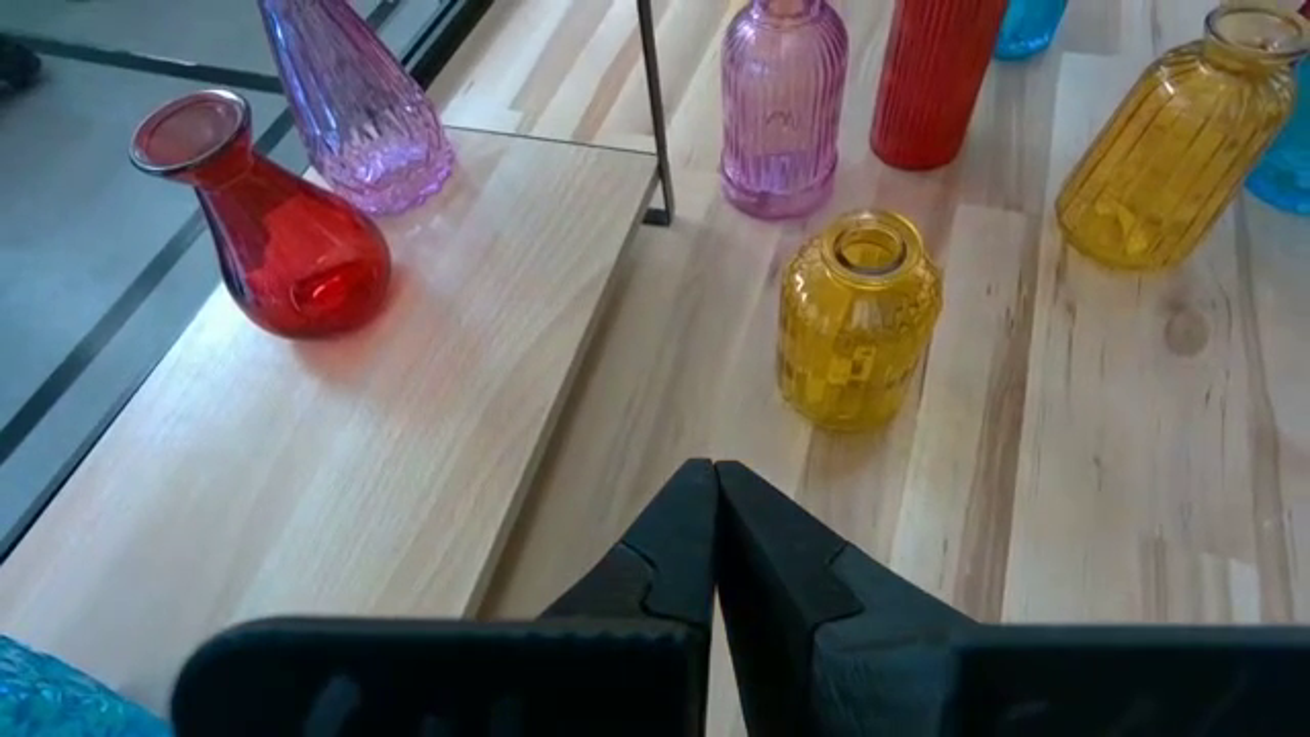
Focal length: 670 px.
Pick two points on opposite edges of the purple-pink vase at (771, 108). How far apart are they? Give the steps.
Actual span ~ 5.8 cm
Opposite edges: (724, 108), (841, 110)
Apparent span = sqrt((841 - 724)**2 + (110 - 108)**2) = 117 px
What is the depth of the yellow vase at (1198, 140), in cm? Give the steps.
Actual span ~ 5.9 cm
Opposite edges: (1130, 91), (1246, 175)
Apparent span = sqrt((1246 - 1130)**2 + (175 - 91)**2) = 143 px
Distance = focal length * actual span / apparent span = 670 * 5.9 / 143 = 27.6 cm
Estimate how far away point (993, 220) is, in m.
0.35
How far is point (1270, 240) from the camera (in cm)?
32.8
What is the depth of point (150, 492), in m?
0.28
